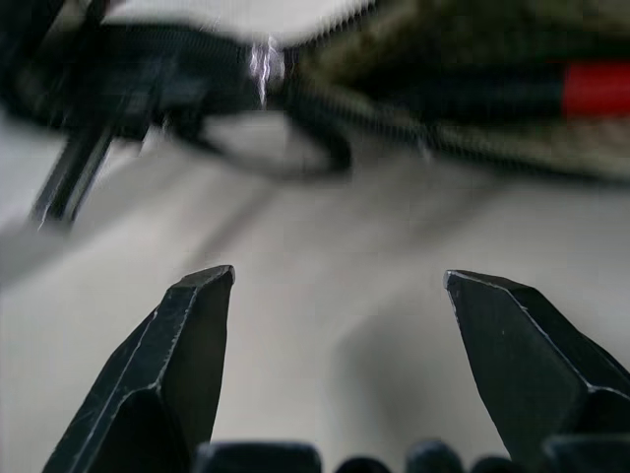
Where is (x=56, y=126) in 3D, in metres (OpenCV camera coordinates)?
(-0.087, -0.038, 0.131)

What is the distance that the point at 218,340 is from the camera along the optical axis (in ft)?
0.269

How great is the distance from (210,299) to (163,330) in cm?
1.5

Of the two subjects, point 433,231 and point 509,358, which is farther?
point 433,231

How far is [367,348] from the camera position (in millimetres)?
127

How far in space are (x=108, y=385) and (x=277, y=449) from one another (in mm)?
27

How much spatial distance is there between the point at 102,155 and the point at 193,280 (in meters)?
0.090

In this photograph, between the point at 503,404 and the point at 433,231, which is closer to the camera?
the point at 503,404

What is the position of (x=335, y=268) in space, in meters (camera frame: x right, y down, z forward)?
(0.010, 0.012, 0.152)

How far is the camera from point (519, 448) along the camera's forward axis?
0.228 feet

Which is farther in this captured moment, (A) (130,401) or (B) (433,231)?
(B) (433,231)

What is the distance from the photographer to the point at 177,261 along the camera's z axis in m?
0.193

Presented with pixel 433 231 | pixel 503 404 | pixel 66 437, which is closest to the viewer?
pixel 66 437

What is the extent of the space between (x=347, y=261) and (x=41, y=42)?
0.123 meters

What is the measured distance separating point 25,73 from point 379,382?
0.470 feet

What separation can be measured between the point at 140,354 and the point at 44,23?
11.2 cm

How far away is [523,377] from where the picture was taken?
69 millimetres

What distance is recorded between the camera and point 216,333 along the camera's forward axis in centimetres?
8.1

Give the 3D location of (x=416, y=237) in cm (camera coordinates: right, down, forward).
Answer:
(3.9, 0.0, 14.3)

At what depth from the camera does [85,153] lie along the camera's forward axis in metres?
0.139

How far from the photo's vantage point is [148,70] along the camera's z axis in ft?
0.417

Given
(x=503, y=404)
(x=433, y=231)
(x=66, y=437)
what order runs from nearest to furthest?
(x=66, y=437), (x=503, y=404), (x=433, y=231)

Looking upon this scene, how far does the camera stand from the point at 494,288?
0.080 m
